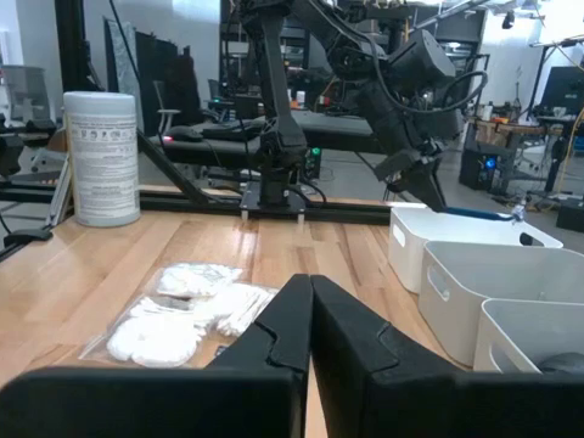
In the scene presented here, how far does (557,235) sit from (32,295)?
11.591ft

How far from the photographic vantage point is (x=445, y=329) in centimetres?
39.6

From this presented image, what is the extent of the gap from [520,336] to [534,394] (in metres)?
0.368

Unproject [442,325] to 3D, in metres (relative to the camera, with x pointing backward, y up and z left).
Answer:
(-0.405, -0.109, -0.154)

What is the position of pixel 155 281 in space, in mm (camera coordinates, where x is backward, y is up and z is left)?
(-468, -76, 167)

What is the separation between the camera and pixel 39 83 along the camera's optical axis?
3.636 meters

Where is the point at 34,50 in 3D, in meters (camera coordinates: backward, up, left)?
(-3.795, 1.695, 2.588)

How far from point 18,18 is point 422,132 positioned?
15.192 ft

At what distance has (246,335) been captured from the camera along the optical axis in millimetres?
68

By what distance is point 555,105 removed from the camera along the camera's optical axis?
3.944 meters

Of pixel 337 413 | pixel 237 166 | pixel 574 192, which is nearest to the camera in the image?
pixel 337 413

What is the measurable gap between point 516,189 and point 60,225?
4235mm

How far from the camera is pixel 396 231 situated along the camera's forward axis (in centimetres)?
54.5

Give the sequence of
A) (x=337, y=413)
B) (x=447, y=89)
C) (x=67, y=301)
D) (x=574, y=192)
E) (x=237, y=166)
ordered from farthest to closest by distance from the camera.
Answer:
(x=574, y=192) > (x=237, y=166) > (x=447, y=89) > (x=67, y=301) > (x=337, y=413)

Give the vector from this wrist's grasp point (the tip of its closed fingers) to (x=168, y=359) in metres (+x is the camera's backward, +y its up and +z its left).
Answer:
(-0.218, -0.101, 0.111)

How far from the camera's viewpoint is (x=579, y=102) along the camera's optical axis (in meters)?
3.824

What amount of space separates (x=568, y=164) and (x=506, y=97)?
1151 millimetres

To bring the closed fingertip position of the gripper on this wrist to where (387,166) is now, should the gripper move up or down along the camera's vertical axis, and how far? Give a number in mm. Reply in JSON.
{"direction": "up", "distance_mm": 95}

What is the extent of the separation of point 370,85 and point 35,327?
0.518 m

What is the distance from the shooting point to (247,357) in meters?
0.060

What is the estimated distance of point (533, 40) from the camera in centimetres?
442.7

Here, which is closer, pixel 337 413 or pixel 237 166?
pixel 337 413

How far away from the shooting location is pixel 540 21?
4292 millimetres

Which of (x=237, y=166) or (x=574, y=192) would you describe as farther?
(x=574, y=192)

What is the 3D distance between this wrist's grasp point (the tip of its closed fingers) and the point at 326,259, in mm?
473

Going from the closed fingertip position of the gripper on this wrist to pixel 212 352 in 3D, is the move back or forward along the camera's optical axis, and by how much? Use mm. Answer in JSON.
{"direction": "forward", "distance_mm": 253}

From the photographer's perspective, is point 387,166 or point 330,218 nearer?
point 387,166
